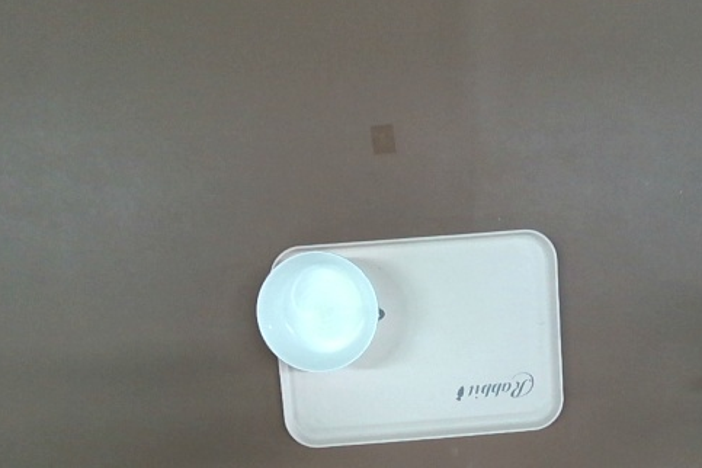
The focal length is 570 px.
Would a 6 cm slot accommodate the bowl widthwise?
no

how far the tray at pixel column 477, row 335 from the bowl at pixel column 317, row 310
Reply in plain English.
I'd say 17.4 cm.

please estimate depth for the tray
Reply in plain English.
Its depth is about 61.5 cm.

